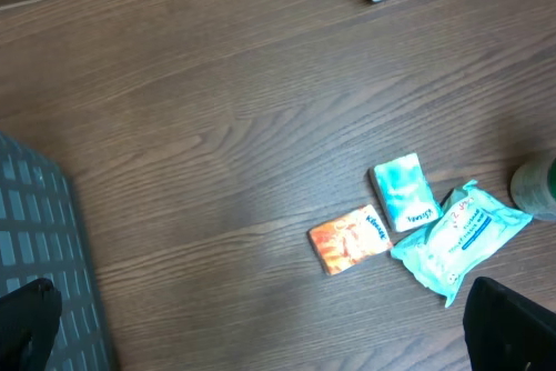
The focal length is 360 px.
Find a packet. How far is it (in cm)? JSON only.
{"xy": [447, 247], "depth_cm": 36.7}
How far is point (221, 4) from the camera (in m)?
0.469
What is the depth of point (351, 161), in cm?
41.9
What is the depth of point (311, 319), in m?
0.395
